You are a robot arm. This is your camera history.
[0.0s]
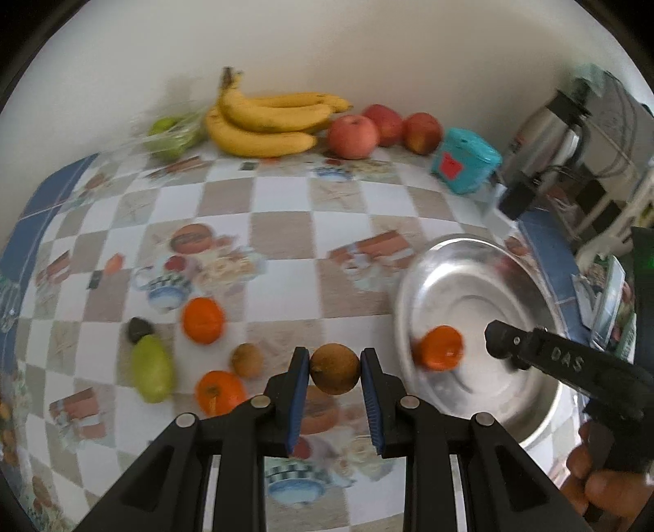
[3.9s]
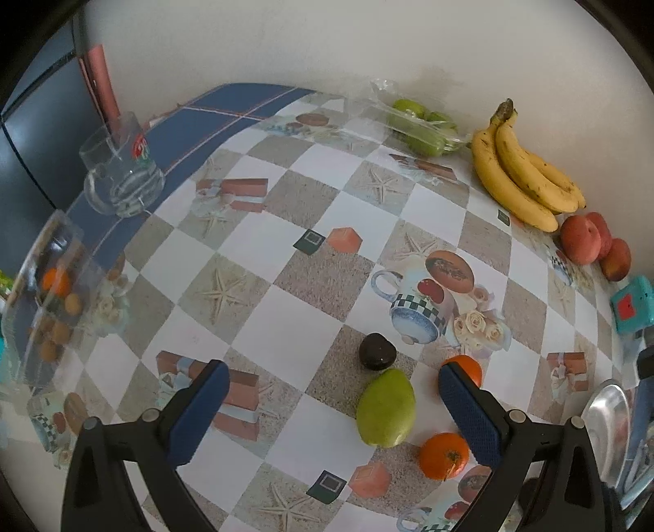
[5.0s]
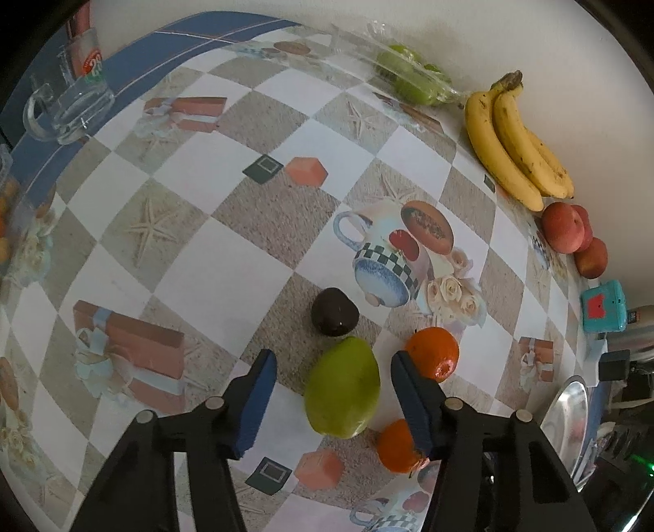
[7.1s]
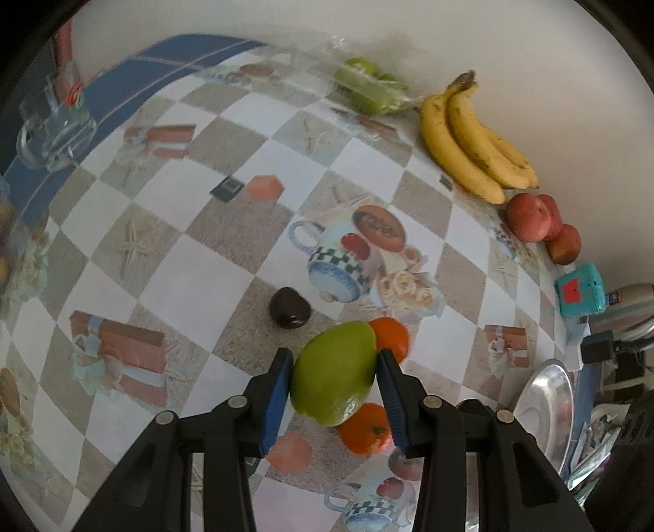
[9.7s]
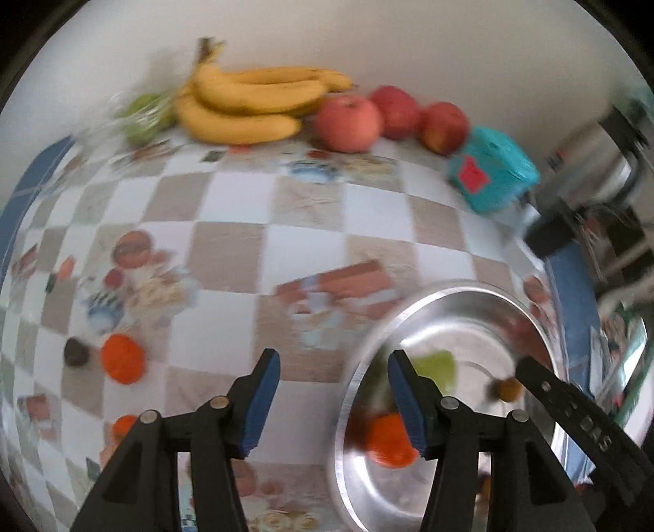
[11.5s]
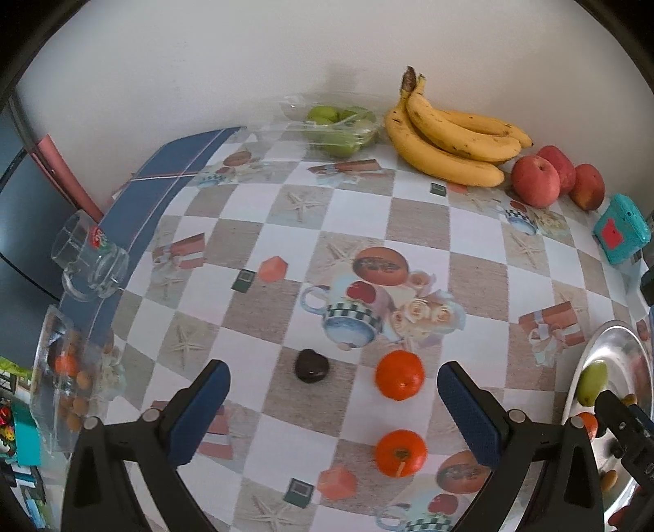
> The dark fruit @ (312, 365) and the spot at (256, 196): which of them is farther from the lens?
spot at (256, 196)
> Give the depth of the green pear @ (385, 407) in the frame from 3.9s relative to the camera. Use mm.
140
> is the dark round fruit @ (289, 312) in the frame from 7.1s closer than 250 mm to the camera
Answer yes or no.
yes
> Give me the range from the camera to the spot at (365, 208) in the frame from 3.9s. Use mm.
247
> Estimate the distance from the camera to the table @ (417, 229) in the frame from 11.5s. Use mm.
248
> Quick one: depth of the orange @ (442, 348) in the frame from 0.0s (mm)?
191
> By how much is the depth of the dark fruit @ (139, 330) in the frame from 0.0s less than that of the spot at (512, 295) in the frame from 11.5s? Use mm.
35
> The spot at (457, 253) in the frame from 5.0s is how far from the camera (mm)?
194
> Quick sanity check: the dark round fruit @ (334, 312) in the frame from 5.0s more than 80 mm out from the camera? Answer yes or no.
yes
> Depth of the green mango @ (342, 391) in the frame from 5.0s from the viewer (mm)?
112
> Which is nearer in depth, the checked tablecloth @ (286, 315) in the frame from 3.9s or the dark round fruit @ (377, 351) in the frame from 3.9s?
dark round fruit
